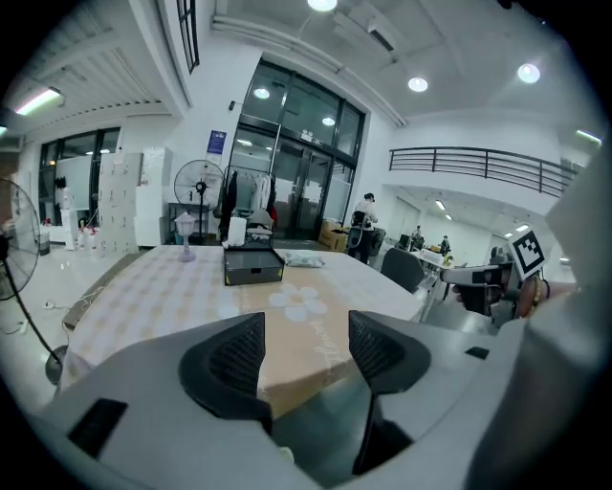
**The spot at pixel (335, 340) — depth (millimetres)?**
Roughly 321 millimetres

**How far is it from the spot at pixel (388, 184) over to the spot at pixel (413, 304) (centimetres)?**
Roughly 547.5 centimetres

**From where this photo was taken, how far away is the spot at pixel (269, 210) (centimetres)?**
Roughly 305.0 centimetres

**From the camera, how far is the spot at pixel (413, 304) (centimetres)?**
Roughly 52.5 centimetres

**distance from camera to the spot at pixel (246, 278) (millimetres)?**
Roughly 458 millimetres

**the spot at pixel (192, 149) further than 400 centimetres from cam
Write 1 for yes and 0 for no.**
0

